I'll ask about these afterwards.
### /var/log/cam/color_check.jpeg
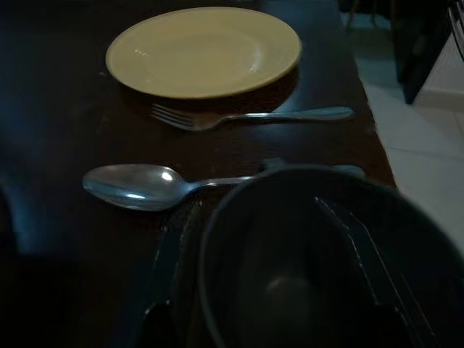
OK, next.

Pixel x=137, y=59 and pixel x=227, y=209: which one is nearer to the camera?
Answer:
Pixel x=227, y=209.
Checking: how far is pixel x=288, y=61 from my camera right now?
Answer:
277 millimetres.
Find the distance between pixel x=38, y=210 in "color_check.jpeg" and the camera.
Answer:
201 millimetres.
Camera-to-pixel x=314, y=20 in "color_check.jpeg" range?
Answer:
371 millimetres.
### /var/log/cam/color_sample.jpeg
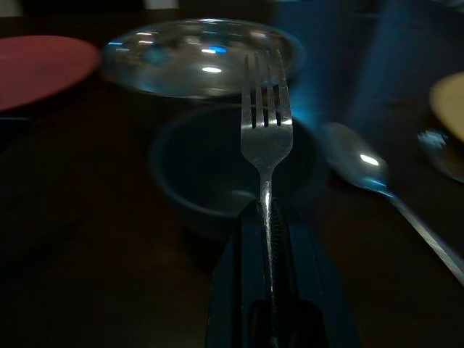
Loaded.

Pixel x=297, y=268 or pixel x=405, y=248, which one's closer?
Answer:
Pixel x=297, y=268.
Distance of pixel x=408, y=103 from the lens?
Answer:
318 millimetres.
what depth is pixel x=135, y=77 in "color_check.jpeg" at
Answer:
273 millimetres.
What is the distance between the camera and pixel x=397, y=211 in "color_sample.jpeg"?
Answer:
212 millimetres.
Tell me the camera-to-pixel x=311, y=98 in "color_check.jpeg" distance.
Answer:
273 millimetres.
